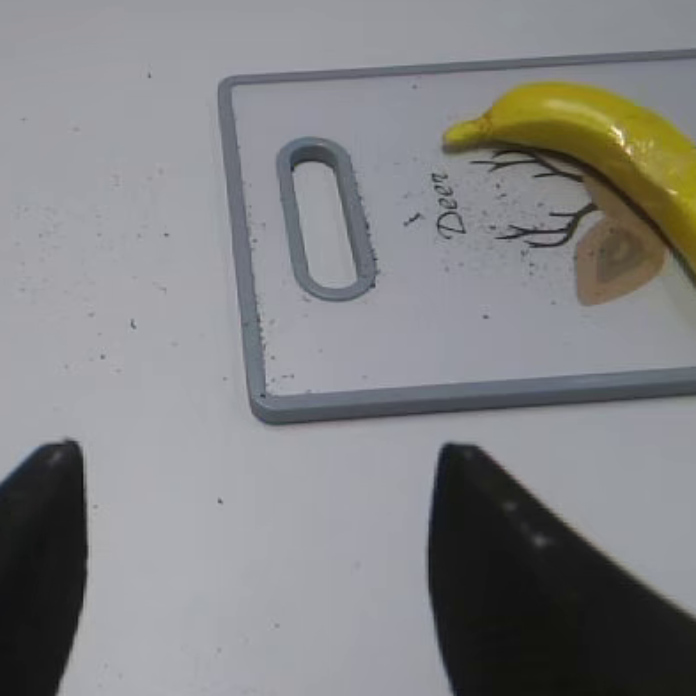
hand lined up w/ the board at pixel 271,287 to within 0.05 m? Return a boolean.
false

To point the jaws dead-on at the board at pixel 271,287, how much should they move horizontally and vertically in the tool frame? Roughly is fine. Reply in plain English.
To center the board at pixel 271,287 on the tool axis, the gripper moves 0.01 m right and 0.08 m down.

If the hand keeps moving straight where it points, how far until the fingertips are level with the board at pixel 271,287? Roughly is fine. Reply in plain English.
Along the tool axis, the board at pixel 271,287 sits beyond the tool tip by 0.29 m.

